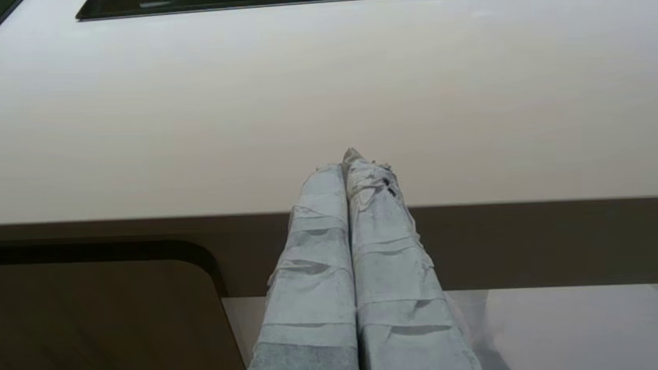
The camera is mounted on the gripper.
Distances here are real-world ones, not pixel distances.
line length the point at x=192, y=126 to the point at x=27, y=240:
12 centimeters
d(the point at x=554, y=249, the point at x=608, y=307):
44 centimeters
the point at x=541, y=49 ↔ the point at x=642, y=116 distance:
10 centimeters
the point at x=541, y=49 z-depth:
40 centimeters
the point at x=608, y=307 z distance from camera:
66 centimeters
